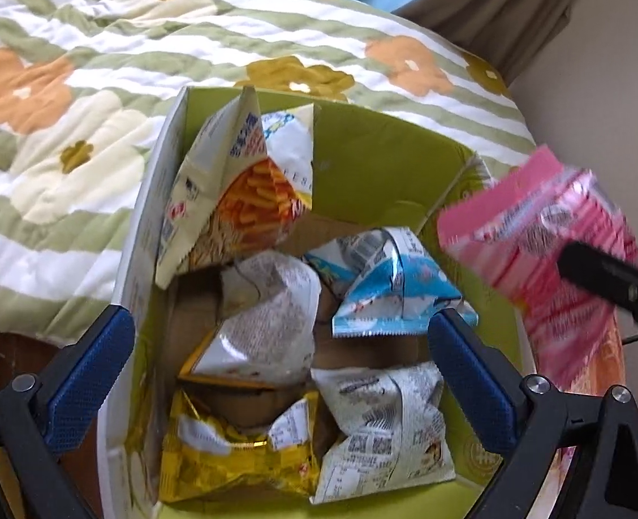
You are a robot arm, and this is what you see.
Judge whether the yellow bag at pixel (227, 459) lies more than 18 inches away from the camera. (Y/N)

N.

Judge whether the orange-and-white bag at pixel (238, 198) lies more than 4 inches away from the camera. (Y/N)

Y.

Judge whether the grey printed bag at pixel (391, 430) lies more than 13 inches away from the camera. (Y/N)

N.

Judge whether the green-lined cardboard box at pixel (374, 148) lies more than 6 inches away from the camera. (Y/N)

Y.

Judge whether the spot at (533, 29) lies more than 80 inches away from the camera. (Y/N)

N.

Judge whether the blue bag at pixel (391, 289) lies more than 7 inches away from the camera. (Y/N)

Y.

